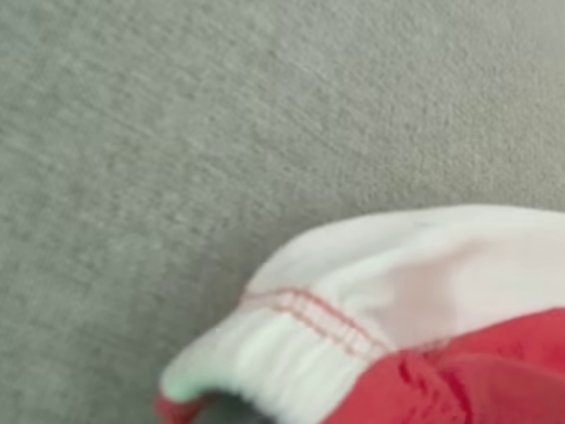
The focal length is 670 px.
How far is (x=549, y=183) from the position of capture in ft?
0.603

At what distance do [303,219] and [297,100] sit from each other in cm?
2.3

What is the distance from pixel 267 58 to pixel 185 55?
1.7 cm

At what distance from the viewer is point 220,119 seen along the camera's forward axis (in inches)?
4.56

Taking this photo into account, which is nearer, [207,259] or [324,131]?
[207,259]

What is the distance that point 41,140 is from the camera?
9.7 cm

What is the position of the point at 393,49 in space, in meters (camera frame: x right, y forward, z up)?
(0.025, 0.152, 0.037)

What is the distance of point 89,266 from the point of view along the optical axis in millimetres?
96

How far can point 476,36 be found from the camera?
0.181 m

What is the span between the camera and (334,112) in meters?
0.133

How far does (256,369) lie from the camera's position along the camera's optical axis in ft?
0.260

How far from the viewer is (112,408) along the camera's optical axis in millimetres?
93

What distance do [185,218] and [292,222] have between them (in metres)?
0.020

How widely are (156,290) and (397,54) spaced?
82 millimetres

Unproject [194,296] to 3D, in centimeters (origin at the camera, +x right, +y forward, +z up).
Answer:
(-1.2, 10.4, -1.2)
